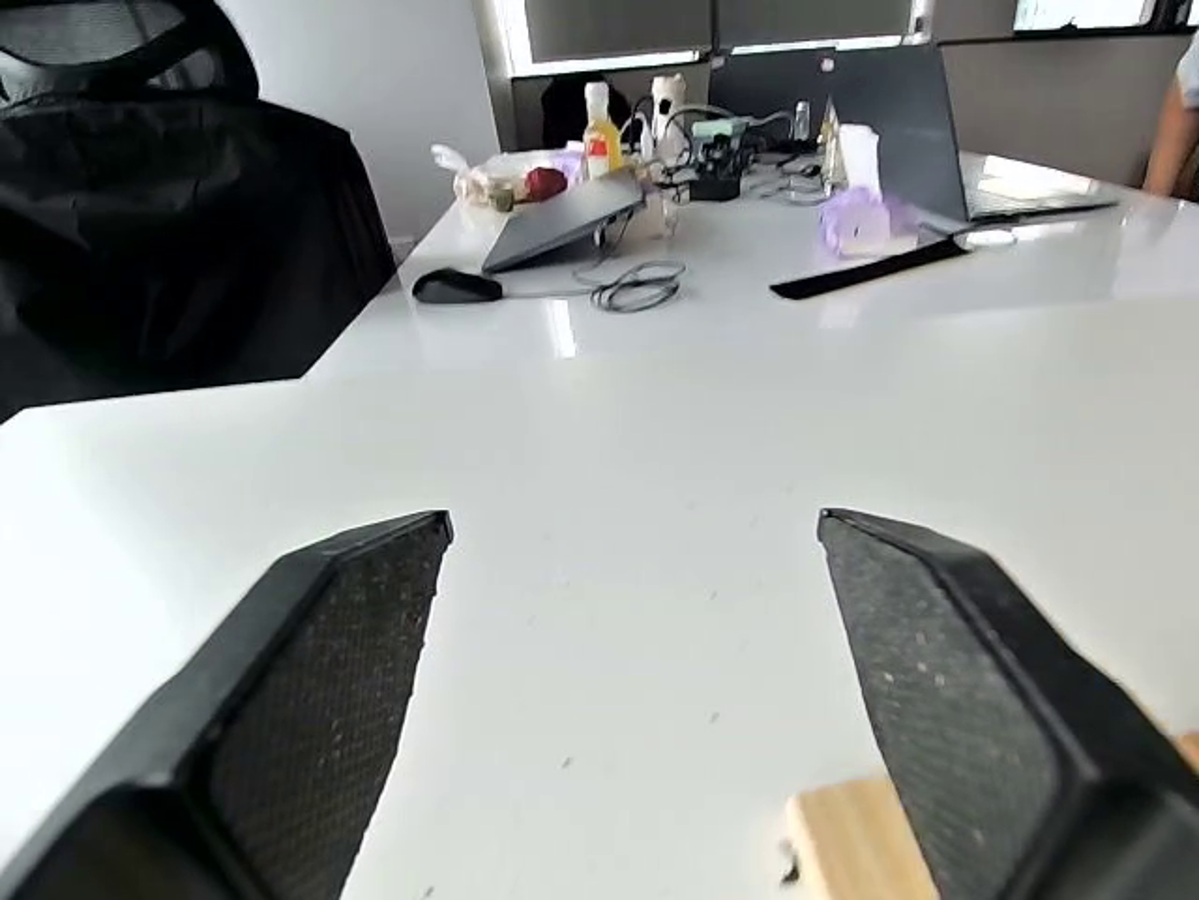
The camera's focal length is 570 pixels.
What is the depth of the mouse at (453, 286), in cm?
66.8
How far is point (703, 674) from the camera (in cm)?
24.2
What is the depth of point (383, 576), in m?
0.079
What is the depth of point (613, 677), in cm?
24.4
